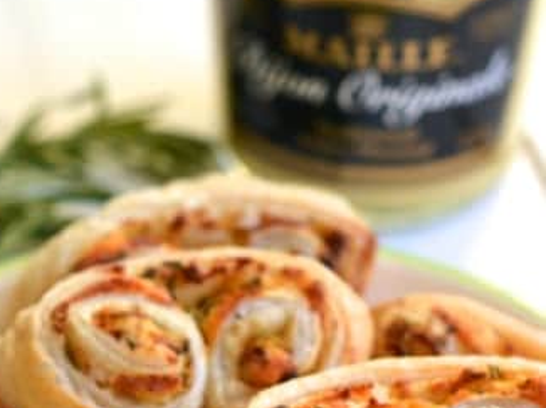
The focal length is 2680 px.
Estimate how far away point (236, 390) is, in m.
0.462
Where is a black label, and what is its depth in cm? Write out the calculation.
Pixel: (370, 74)
Opposite edges: (229, 64), (511, 84)
Span in pixels = √((511 − 229)² + (84 − 64)²) = 283 px
Physical span ≈ 6.0 cm
Depth = focal length × physical span / span in pixels = 2680 × 6.0 / 283 = 56.8 cm
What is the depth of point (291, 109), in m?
0.580
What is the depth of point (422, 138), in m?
0.577
